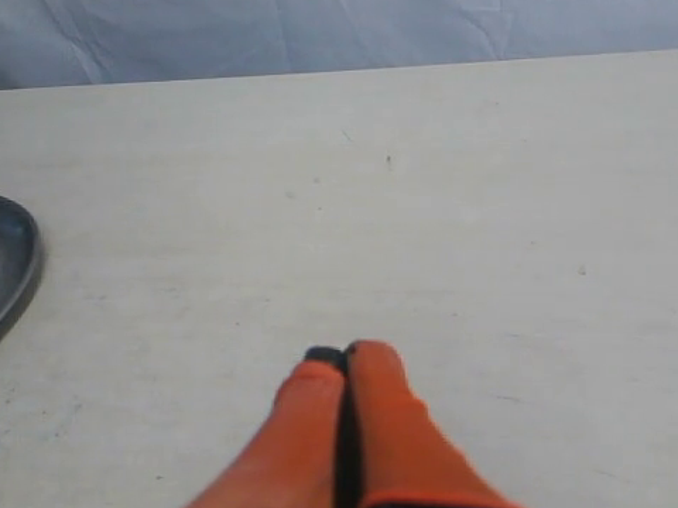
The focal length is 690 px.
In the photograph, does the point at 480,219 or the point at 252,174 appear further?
the point at 252,174

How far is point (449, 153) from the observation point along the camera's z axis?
51.2 centimetres

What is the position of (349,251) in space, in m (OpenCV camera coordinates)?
(0.007, -0.001, 0.437)

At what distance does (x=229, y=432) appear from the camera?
1.120 ft

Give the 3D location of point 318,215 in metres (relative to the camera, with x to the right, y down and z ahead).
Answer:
(-0.014, -0.027, 0.474)

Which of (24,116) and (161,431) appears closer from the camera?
(161,431)

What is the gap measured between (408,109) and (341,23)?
0.226 m

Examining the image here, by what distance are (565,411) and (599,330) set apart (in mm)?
55

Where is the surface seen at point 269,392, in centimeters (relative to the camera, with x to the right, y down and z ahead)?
(-3.5, 7.0, 35.7)

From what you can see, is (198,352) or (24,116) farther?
(24,116)

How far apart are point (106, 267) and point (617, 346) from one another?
0.315 metres

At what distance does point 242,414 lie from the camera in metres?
0.349

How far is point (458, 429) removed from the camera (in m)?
0.323

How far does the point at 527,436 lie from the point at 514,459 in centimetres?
1.3

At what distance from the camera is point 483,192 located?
46.5cm

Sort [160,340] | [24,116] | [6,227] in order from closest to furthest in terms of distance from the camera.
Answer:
1. [160,340]
2. [6,227]
3. [24,116]

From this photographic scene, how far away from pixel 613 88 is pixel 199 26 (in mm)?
468

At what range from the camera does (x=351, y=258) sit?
432mm

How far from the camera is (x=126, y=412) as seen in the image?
0.362 metres

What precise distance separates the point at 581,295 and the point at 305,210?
7.59 inches

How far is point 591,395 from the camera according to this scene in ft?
1.068

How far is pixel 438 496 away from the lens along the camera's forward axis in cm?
7.4

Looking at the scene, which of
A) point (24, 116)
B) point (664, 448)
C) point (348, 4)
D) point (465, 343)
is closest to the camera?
point (664, 448)
